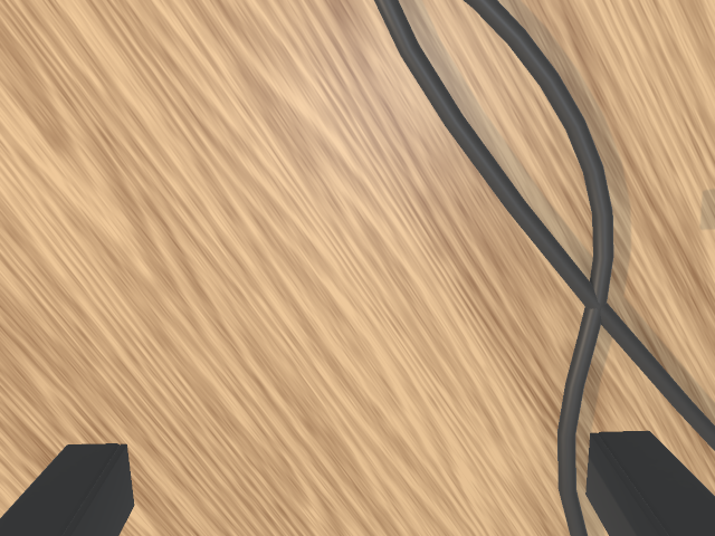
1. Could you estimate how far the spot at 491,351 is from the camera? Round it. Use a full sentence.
The spot at 491,351 is at a depth of 21 cm.
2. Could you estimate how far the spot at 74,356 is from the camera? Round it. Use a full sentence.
The spot at 74,356 is at a depth of 20 cm.
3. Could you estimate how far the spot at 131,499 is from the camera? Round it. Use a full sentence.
The spot at 131,499 is at a depth of 10 cm.
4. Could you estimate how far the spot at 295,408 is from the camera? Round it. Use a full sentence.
The spot at 295,408 is at a depth of 21 cm.
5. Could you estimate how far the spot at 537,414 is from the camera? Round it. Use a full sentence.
The spot at 537,414 is at a depth of 21 cm.
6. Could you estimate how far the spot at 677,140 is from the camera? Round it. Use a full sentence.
The spot at 677,140 is at a depth of 19 cm.
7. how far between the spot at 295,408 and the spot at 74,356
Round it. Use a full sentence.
The distance from the spot at 295,408 to the spot at 74,356 is 7 cm.
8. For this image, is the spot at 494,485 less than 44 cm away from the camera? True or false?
True
